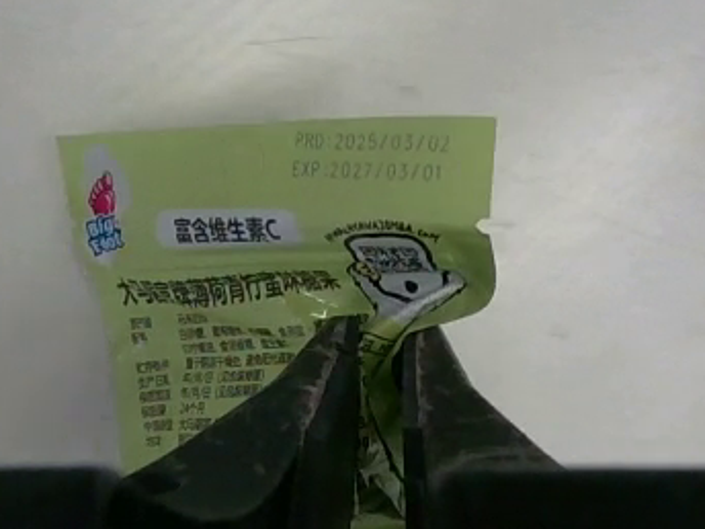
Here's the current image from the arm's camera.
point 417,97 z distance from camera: 0.178 meters
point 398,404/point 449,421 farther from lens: point 398,404
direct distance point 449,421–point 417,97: 0.101 meters
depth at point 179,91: 0.172 meters
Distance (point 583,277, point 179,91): 0.101 meters
